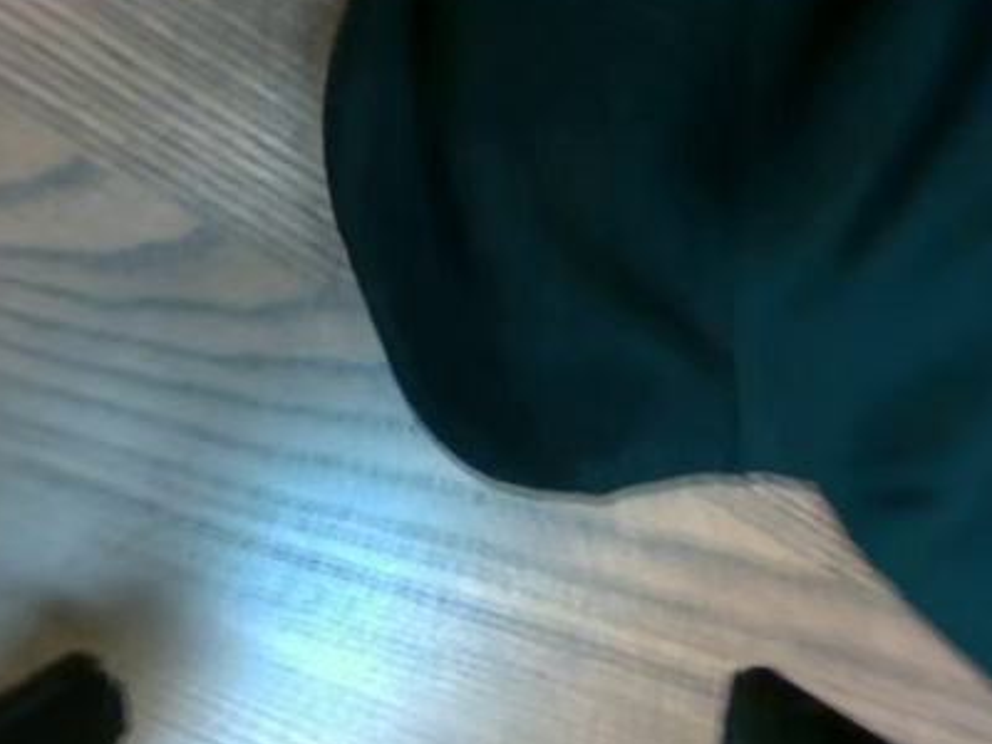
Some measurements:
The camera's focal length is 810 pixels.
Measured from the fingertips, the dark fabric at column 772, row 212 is fourteen centimetres away.
